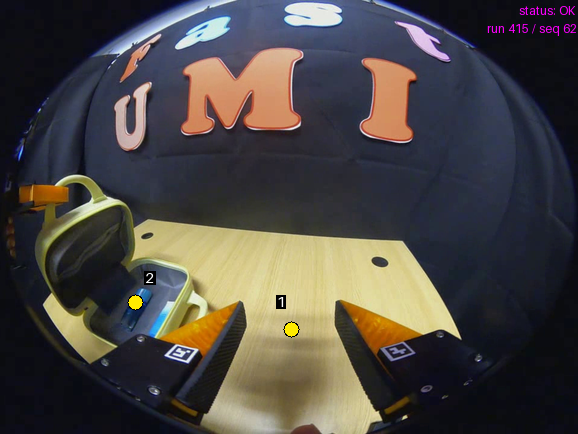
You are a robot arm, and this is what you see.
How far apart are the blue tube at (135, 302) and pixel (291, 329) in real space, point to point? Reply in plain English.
About 0.351 m.

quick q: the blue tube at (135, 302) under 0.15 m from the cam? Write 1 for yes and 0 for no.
0

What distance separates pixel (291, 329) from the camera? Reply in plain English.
Somewhere near 0.320 m.

